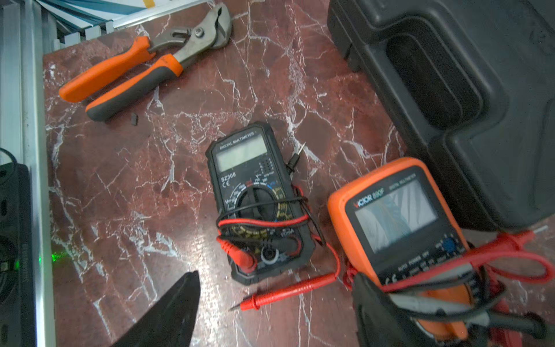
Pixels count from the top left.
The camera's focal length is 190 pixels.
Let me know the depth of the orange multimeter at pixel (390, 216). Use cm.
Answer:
14.3 cm or so.
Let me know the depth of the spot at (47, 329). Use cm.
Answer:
18.4 cm or so.
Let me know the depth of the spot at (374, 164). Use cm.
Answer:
19.4 cm or so.
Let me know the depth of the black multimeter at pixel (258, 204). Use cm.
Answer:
15.0 cm or so.
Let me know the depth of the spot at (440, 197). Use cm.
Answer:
14.5 cm or so.
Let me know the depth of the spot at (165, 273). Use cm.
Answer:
18.8 cm or so.
